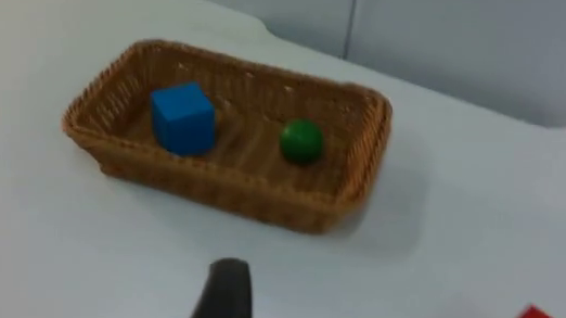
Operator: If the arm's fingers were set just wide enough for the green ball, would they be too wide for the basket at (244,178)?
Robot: no
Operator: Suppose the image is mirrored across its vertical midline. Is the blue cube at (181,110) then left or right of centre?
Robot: right
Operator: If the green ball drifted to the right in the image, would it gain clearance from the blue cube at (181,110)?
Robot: yes
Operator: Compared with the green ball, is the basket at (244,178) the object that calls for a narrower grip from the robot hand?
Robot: no
